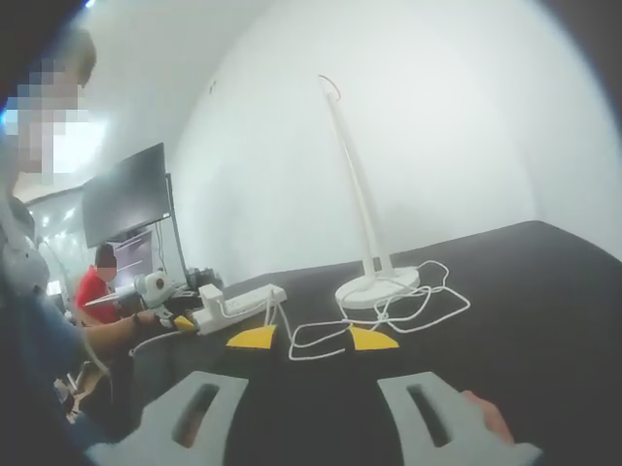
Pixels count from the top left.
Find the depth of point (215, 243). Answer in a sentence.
It's about 1491 mm away.
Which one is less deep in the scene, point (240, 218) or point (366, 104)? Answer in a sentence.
Point (366, 104) is closer to the camera.
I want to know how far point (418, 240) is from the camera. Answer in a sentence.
The camera is 556 mm from point (418, 240).
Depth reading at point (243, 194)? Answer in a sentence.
The depth is 1112 mm.
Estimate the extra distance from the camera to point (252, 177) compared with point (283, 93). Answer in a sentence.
That's about 236 mm.
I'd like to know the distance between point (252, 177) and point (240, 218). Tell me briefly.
roughly 276 mm
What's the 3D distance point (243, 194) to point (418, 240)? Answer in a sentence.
I'd say 937 mm.
